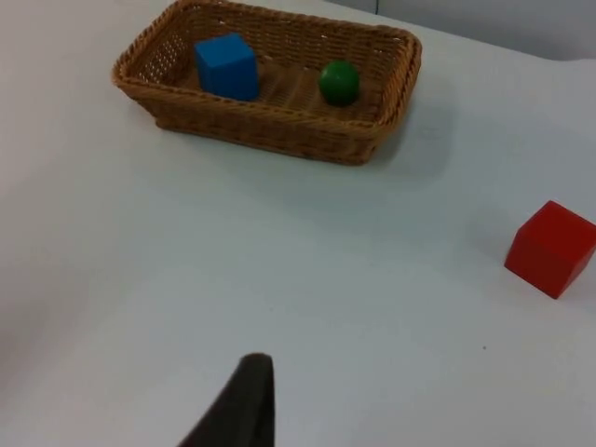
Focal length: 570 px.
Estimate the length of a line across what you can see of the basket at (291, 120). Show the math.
Real span ≈ 29.4 cm
Edges: (120, 55), (407, 102)
Apparent span = √((407 − 120)² + (102 − 55)²) = 291 px
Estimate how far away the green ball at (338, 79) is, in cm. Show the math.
Real span ≈ 4.5 cm
Edges: (338, 60), (338, 105)
Apparent span = 105 − 60 = 45 px
Distance from the camera = focal length × real span / apparent span = 570 × 4.5 / 45 = 57.0 cm
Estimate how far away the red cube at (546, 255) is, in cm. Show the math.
Real span ≈ 6.4 cm
Edges: (529, 282), (574, 214)
Apparent span = √((574 − 529)² + (282 − 214)²) = 82 px
Distance from the camera = focal length × real span / apparent span = 570 × 6.4 / 82 = 44.5 cm
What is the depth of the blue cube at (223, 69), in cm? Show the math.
Real span ≈ 6.2 cm
Edges: (198, 73), (256, 64)
Apparent span = √((256 − 198)² + (73 − 64)²) = 59 px
Distance from the camera = focal length × real span / apparent span = 570 × 6.2 / 59 = 59.9 cm
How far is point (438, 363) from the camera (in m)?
0.424
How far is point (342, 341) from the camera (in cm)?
43.7
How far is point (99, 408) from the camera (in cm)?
40.5
